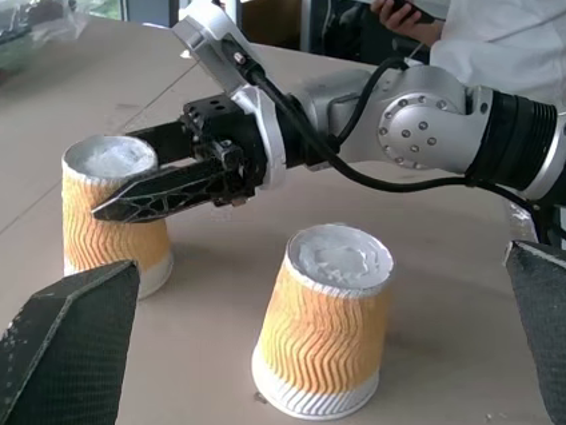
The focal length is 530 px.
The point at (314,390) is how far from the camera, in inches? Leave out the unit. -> 10.5
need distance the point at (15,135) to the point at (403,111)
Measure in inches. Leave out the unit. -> 14.4
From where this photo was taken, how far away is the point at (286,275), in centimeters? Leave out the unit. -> 25.0
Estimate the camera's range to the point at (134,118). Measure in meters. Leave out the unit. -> 0.540
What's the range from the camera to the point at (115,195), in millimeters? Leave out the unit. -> 290
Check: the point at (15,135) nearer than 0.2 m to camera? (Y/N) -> N
